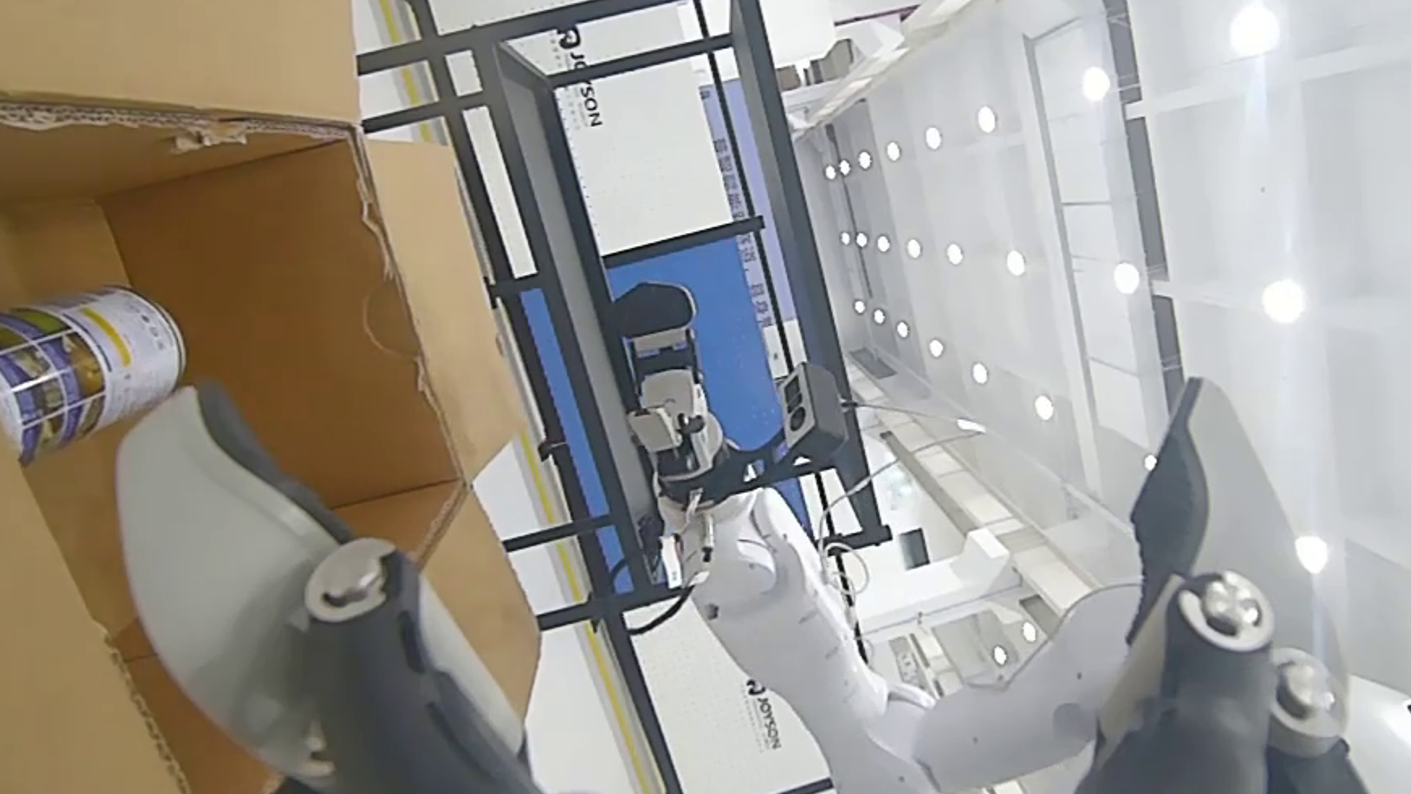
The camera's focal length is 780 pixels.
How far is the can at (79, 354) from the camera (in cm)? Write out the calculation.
Actual span ~ 5.8 cm
Edges: (55, 300), (111, 424)
Span in the image = sqrt((111 - 55)**2 + (424 - 300)**2) = 136 px
Depth = focal length * actual span / span in the image = 780 * 5.8 / 136 = 33.3 cm
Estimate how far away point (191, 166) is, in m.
0.403
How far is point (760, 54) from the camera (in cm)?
99.3
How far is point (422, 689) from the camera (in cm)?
7.5
